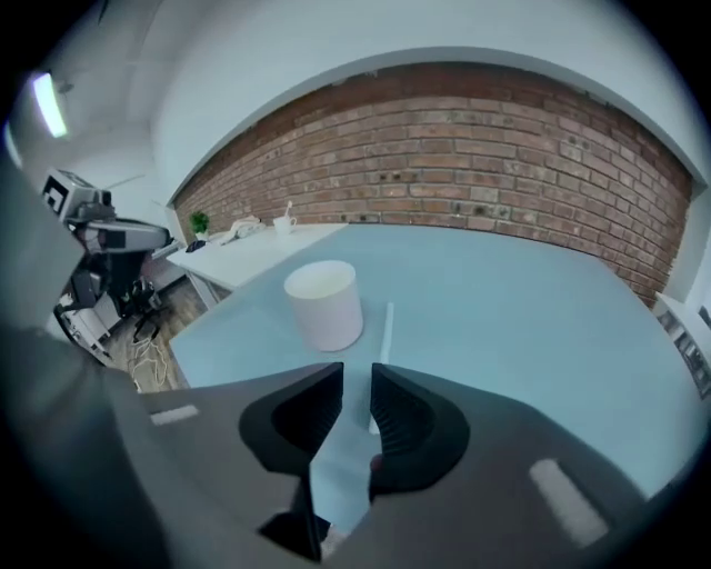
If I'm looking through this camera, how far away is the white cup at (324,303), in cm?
Approximately 16.1 centimetres.

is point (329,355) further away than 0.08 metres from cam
yep

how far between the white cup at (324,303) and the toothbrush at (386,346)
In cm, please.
9.1 centimetres or so.

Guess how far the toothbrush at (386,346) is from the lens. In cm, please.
19.3 centimetres.

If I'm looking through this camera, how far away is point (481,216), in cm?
52.4 centimetres.

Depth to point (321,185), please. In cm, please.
73.9 centimetres, roughly.

